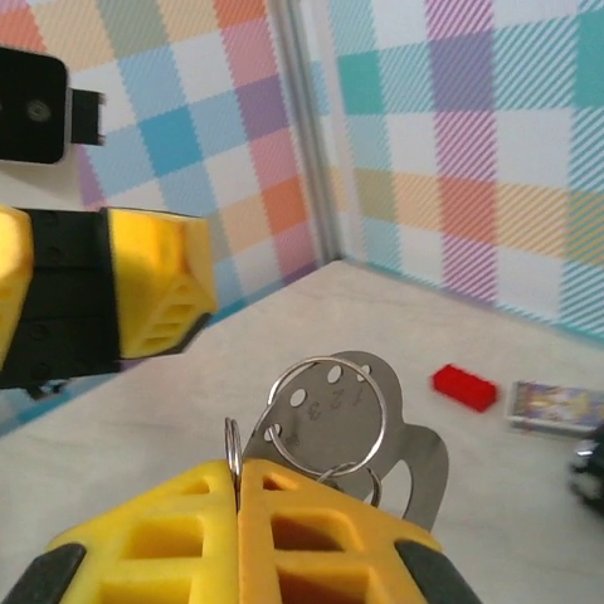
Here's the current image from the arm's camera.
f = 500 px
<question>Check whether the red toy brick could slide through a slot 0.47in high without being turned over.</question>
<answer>no</answer>
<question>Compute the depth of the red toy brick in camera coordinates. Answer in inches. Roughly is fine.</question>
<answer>21in</answer>
